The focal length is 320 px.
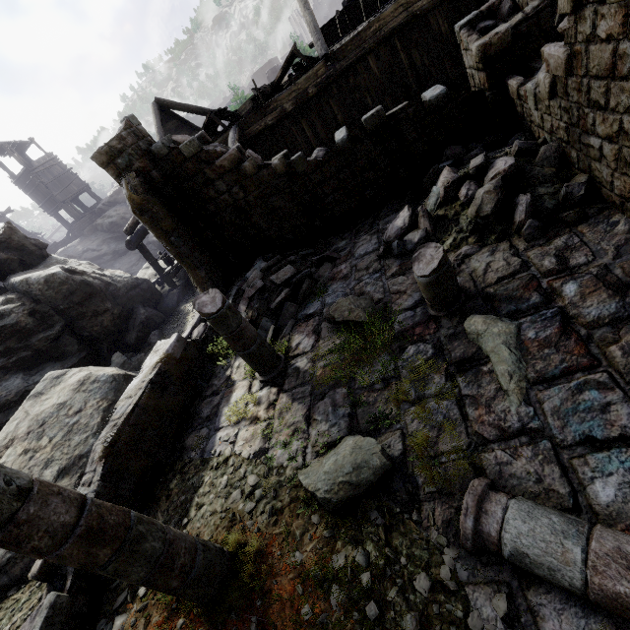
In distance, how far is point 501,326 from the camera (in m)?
4.59

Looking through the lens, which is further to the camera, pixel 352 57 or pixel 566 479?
pixel 352 57

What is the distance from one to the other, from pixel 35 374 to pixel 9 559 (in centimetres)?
717

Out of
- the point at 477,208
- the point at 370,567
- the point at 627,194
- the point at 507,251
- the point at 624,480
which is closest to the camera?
the point at 624,480

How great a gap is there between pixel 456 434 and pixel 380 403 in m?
1.24

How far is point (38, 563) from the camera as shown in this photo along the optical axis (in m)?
4.88

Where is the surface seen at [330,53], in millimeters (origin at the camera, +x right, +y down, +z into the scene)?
(597, -10228, 12328)

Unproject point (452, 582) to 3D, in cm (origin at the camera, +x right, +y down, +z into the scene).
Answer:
(135, 264, 311)

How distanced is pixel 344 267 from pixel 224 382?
4249mm

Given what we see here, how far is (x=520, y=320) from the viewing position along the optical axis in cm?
461

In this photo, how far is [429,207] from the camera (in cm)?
735

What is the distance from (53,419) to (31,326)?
578cm

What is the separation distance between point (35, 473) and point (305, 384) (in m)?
6.54

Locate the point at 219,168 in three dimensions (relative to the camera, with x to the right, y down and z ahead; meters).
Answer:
(-2.79, -4.25, 9.16)

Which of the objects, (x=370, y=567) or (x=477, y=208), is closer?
(x=370, y=567)

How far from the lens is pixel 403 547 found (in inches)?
139

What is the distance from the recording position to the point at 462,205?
6.77 meters

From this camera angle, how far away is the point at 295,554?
404cm

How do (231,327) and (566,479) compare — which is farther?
(231,327)

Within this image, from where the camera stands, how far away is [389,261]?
24.5ft

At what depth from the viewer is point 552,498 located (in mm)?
3129

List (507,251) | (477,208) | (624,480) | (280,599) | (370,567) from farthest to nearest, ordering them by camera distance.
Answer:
(477,208)
(507,251)
(280,599)
(370,567)
(624,480)

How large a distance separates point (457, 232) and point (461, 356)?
3.00 meters
